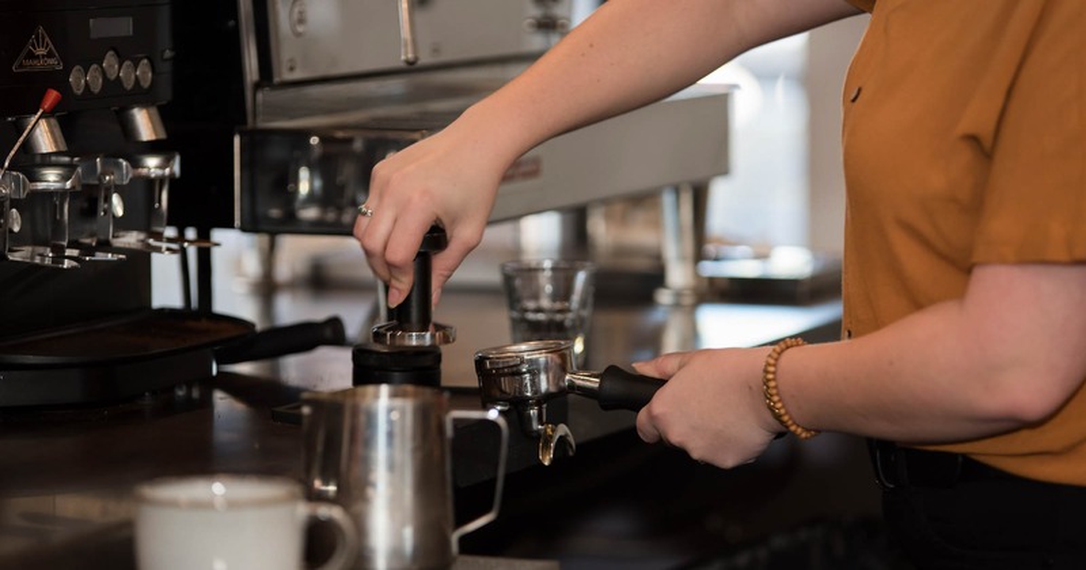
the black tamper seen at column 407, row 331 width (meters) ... 0.05
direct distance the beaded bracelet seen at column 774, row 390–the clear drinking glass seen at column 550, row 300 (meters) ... 0.62
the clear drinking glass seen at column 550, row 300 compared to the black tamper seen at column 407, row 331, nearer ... black tamper
